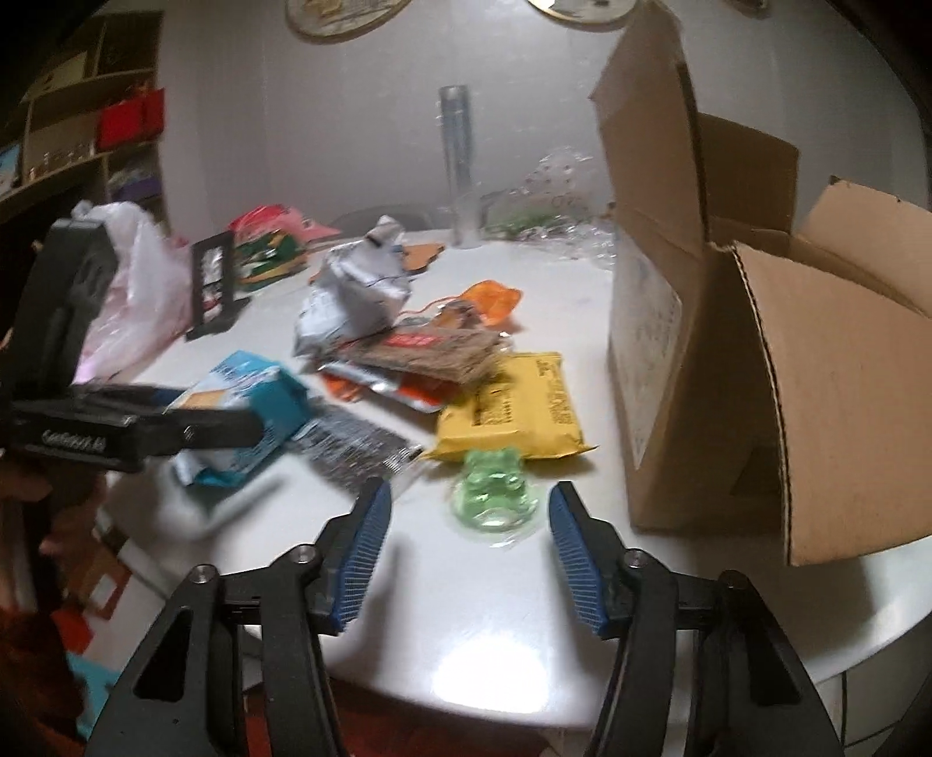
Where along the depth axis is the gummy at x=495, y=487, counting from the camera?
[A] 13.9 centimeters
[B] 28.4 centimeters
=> [A] 13.9 centimeters
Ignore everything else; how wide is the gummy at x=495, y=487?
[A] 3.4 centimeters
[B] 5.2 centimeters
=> [A] 3.4 centimeters
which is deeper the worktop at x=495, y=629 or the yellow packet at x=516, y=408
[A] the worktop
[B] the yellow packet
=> [B] the yellow packet
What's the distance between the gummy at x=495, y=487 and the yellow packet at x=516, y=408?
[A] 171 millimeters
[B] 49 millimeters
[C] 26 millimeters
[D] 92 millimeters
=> [B] 49 millimeters
